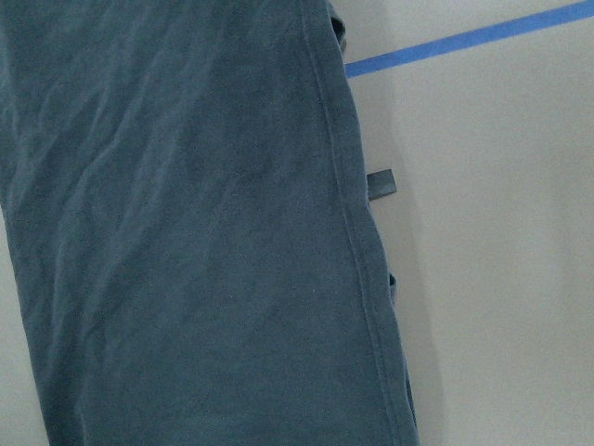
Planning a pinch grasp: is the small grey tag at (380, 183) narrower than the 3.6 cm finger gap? yep
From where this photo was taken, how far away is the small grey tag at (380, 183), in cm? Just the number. 29.8
